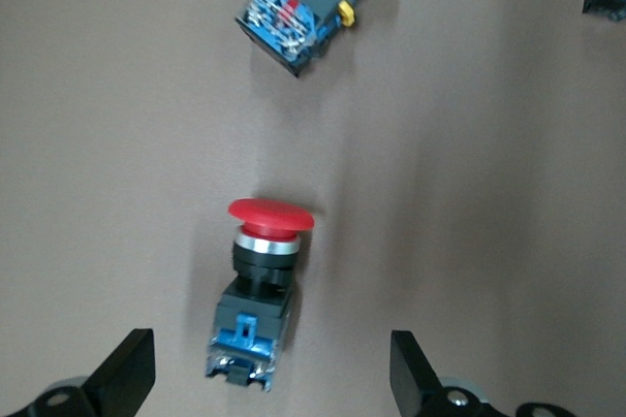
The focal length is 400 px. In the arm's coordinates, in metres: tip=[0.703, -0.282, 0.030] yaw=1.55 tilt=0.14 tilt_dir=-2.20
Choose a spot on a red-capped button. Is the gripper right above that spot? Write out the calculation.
Red-capped button: at (263, 282)
Where the gripper would land: (275, 336)
Error right in the picture: about -0.004 m
Error up in the picture: about 0.023 m
Picture right, in the arm's axes = (cos(yaw), sin(yaw)) = (cos(1.55), sin(1.55)) = (0.021, 1.000)
Picture up, in the arm's axes = (-sin(yaw), cos(yaw)) = (-1.000, 0.021)
Move = error right * picture right + error up * picture up = -0.004 * (0.021, 1.000) + 0.023 * (-1.000, 0.021) = (-0.023, -0.004) m
New position = tip + move = (0.703, -0.282) + (-0.023, -0.004) = (0.680, -0.286) m
Length of the move = sqrt((-0.023)^2 + (-0.004)^2) = 0.023 m
Lined up (within 0.02 m)? 0.023 >= 0.02, so no
